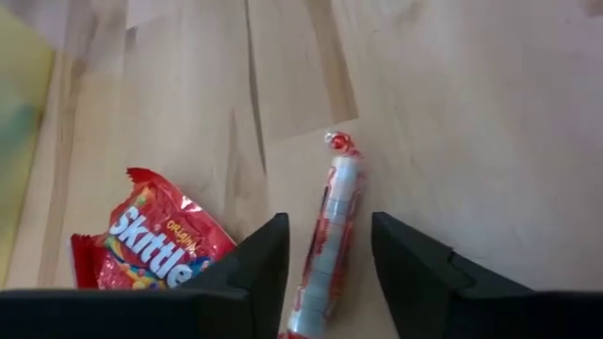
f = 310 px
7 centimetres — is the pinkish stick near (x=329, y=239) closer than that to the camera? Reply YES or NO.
NO
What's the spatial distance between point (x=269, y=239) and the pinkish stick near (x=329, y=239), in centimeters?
Estimated: 3.1 centimetres.
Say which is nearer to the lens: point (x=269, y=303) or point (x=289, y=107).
Point (x=269, y=303) is nearer the lens.
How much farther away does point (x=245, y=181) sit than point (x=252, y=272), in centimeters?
Around 6.9 centimetres deeper.
